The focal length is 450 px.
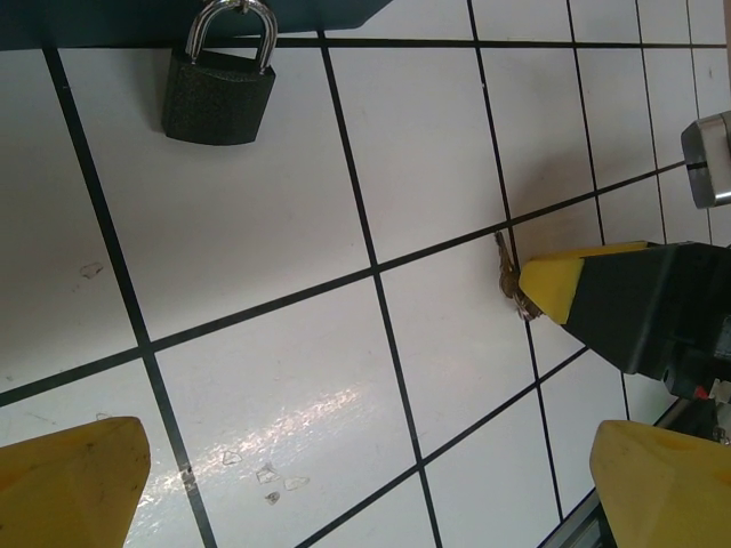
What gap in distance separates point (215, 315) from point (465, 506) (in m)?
0.172

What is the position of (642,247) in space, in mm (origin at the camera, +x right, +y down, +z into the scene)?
(148, -16, 237)

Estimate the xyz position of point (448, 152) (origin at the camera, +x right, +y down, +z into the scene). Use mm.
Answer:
(44, -64, 232)

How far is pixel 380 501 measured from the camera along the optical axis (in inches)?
8.22

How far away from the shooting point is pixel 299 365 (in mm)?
185

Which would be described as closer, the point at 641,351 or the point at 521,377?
the point at 641,351

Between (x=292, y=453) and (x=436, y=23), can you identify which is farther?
(x=436, y=23)

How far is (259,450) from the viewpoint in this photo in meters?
0.175

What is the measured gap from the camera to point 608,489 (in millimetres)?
86

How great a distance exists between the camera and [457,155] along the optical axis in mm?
236

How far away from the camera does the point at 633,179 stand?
1.136 ft

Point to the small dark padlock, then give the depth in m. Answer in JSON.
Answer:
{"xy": [219, 101], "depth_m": 0.144}

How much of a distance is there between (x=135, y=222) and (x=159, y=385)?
2.21 inches

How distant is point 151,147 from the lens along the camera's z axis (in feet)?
0.500

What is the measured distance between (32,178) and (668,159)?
0.443m

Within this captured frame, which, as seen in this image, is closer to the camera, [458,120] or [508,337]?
[458,120]

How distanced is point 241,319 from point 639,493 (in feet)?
0.439

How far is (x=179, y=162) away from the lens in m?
0.158
